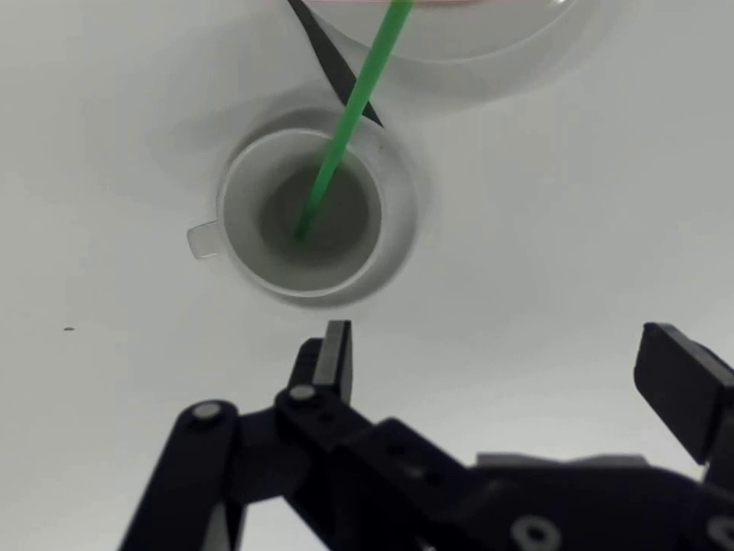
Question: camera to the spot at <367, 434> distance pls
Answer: ~3.8 in

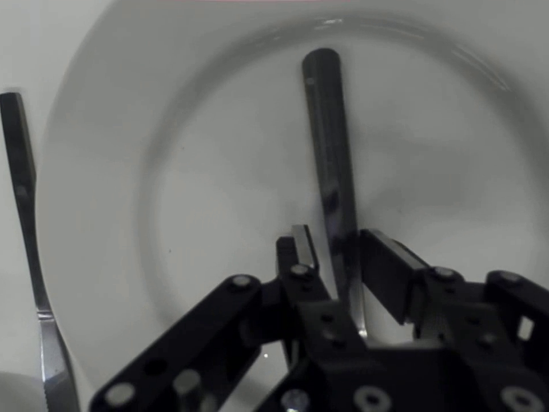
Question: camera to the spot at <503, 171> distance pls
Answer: ~6.4 in

